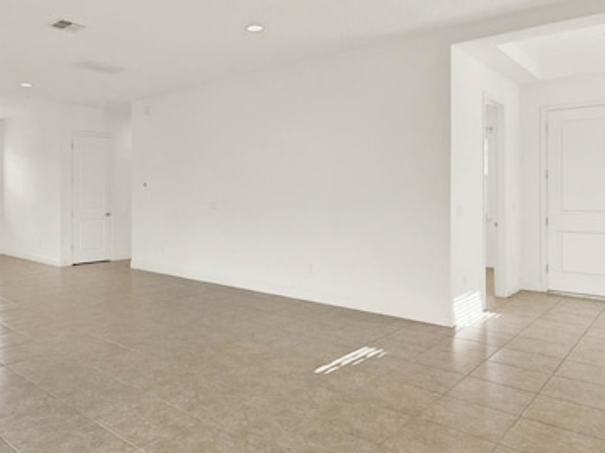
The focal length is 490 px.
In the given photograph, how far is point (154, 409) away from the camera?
115 inches

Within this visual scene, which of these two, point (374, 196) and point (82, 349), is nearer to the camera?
point (82, 349)

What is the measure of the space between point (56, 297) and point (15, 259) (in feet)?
12.6

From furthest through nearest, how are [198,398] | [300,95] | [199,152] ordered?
[199,152]
[300,95]
[198,398]

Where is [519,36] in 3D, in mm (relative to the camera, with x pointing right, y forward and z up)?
(1908, 4583, 1714)

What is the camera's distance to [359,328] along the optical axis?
4789mm

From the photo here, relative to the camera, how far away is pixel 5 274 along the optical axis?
7114 millimetres

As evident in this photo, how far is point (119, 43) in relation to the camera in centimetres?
464

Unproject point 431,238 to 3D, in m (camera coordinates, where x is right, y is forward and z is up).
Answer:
(1.20, 4.95, -0.10)

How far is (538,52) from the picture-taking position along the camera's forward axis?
5.82 meters

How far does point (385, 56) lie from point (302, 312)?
9.22 feet

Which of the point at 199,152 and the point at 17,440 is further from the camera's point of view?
the point at 199,152

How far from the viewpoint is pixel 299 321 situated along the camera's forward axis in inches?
195

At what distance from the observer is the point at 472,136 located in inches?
209

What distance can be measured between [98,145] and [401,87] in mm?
5916

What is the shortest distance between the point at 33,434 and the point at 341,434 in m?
1.67

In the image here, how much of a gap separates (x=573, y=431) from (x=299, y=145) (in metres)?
3.76

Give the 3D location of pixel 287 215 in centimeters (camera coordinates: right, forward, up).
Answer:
(-20, 594, 14)

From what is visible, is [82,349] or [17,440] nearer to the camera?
[17,440]

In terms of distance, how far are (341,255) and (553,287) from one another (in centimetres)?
299

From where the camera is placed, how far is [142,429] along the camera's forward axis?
2.68 m

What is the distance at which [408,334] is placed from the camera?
4644 millimetres

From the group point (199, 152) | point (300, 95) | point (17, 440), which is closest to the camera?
point (17, 440)
